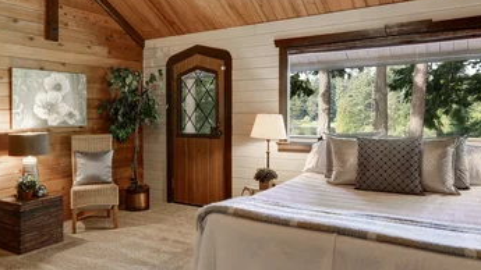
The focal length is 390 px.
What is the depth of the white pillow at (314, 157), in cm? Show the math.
Edge pixels: (319, 138), (319, 174)
True size ~ 34.7 cm
Size in pixels = 174 - 138 = 36 px
Depth = focal length * true size / size in pixels = 390 * 34.7 / 36 = 375.9 cm
